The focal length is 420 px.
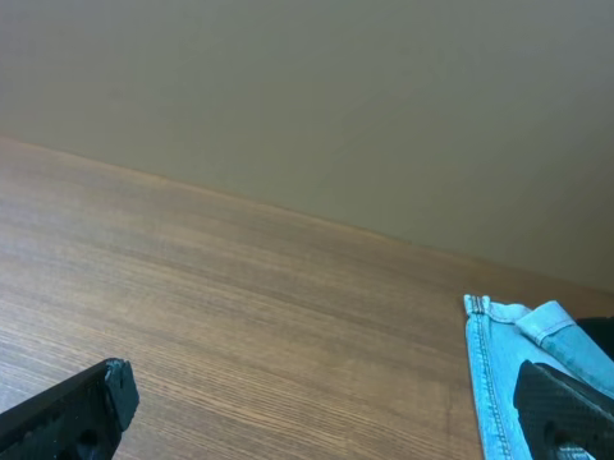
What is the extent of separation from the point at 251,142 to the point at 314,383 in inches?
15.09

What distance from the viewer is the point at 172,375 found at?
327 millimetres

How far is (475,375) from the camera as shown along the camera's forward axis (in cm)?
37.6

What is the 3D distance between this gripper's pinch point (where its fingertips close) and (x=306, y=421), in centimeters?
24.0

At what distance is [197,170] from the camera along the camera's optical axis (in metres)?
0.657

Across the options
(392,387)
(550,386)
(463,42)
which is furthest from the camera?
(463,42)

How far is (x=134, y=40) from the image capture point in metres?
0.594

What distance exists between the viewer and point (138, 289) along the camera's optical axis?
16.34 inches

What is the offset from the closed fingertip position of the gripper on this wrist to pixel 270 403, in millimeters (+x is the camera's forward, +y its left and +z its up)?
(223, 32, -98)

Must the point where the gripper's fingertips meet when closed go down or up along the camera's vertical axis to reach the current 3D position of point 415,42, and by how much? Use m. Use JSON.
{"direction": "up", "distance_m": 0.265}

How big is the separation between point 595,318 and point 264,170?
47.5 cm

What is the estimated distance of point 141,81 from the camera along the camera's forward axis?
2.028ft

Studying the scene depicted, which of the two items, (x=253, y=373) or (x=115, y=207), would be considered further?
(x=115, y=207)

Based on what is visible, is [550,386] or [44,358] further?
[44,358]

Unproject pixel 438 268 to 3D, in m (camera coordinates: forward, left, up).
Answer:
(0.557, -0.179, -0.053)

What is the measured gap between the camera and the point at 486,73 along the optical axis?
496 mm

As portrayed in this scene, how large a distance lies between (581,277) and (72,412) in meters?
0.663

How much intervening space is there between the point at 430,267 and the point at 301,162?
0.236 metres

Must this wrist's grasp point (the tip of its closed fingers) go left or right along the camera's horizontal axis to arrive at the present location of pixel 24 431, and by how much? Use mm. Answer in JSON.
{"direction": "left", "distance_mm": 47}

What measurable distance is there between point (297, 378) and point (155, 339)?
4.96 inches

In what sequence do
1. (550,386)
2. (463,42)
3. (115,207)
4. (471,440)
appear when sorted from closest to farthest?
(550,386) → (471,440) → (463,42) → (115,207)

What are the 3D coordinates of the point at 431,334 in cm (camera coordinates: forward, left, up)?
(42.7, -13.1, -10.9)

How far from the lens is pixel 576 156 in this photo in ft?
1.673

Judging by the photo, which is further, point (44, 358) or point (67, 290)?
point (67, 290)

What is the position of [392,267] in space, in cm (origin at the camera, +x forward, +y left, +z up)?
(53.9, -11.2, -4.9)

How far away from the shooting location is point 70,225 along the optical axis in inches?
19.79

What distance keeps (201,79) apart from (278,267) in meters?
0.300
